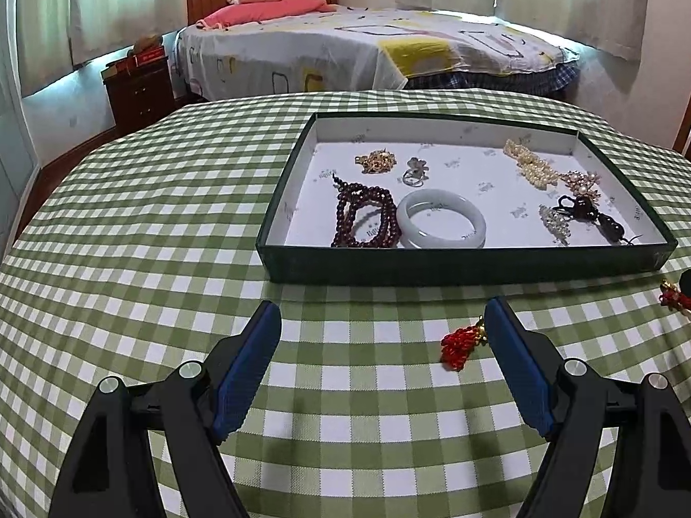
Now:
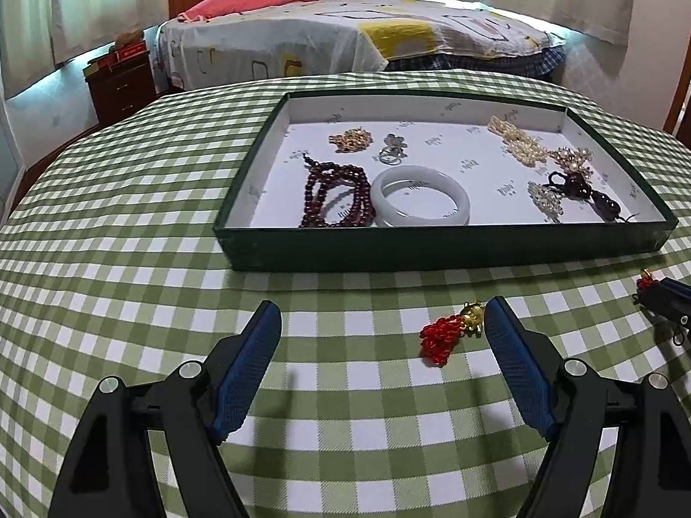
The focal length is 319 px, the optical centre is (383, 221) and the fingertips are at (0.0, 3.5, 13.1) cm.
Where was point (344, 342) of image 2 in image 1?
[374, 348]
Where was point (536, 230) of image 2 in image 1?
[545, 252]
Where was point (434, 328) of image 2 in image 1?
[453, 337]
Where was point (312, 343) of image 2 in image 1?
[345, 349]
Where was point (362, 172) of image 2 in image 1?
[388, 194]
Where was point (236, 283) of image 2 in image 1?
[274, 294]
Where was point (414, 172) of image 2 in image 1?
[435, 194]
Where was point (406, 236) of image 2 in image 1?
[428, 256]
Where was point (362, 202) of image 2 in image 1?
[389, 222]
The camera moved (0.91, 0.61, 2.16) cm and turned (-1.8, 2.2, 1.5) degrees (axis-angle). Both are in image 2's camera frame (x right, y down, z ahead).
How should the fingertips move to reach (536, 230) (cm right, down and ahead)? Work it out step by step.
Same point in image 1: (545, 252)
Lens distortion: too large to triangulate
Estimated depth ≈ 16.0 cm
Right of the camera ≈ 8.4 cm
Down from the camera ≈ 0.5 cm
From the fingertips = (right, down, depth) − fingertips = (8.4, 0.5, 16.0) − (0.0, 3.5, 13.1) = (8.4, -3.0, 2.9) cm
Between the fingers? no
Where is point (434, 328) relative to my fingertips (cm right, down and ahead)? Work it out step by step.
Same point in image 1: (453, 337)
Lens distortion: small
Corrected for the turn = (453, 337) rotated by (1.8, -2.2, -1.5) degrees = (442, 323)
Shift in x = 442 − 434 = 8 px, too small to triangulate
Estimated depth ≈ 13.9 cm
Right of the camera ≈ 2.3 cm
Down from the camera ≈ 4.9 cm
From the fingertips = (right, down, depth) − fingertips = (2.3, 4.9, 13.9) − (0.0, 3.5, 13.1) = (2.3, 1.4, 0.8) cm
Between the fingers? maybe
